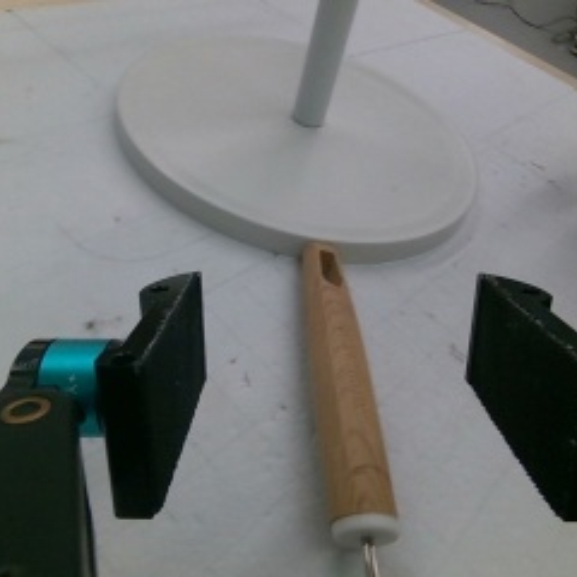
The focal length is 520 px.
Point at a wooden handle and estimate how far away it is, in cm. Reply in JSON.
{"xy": [357, 474], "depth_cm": 15.2}
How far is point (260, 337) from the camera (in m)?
0.20
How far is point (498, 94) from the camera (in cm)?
42.8
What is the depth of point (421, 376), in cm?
20.9
